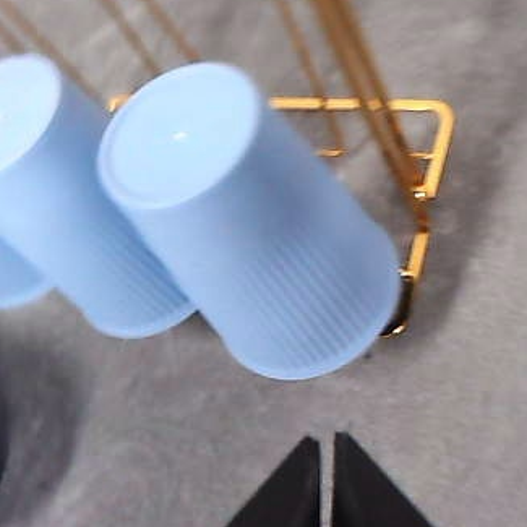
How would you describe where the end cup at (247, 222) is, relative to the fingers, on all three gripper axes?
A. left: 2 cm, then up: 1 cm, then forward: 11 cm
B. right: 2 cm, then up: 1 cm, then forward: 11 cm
A. left: 2 cm, then up: 1 cm, then forward: 11 cm
